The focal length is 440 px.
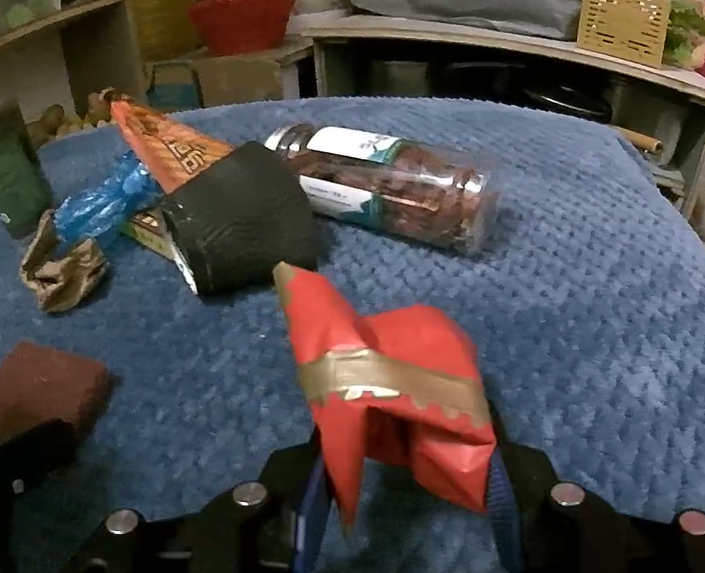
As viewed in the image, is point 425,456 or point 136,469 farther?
point 136,469

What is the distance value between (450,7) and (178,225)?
0.762m

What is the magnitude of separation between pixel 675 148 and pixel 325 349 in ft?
2.739

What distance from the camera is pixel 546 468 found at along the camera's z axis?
3.23 inches

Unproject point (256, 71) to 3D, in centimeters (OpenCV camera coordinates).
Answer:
(-17.5, -37.0, 68.2)

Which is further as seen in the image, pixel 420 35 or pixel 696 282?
pixel 420 35

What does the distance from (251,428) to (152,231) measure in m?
0.159

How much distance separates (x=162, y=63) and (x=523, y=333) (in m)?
0.871

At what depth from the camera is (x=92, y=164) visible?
40.3 cm

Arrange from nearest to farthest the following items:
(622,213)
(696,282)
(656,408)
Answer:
(656,408), (696,282), (622,213)

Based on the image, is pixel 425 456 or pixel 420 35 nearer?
pixel 425 456

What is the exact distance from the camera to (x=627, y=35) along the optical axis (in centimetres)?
53.0

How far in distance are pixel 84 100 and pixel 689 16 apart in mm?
1338

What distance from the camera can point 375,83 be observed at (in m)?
0.842

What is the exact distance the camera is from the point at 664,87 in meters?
0.580

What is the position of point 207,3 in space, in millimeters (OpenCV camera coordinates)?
(-296, -542, 686)

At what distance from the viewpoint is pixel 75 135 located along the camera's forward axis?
0.486 meters

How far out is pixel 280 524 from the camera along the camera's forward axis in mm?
71

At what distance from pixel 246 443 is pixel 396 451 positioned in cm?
8.1

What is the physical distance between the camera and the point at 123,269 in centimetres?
26.8

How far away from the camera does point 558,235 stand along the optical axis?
252 mm

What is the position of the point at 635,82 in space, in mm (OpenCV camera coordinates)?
(534, -407, 650)

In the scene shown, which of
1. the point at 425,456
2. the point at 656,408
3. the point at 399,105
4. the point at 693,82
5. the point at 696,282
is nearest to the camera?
the point at 425,456
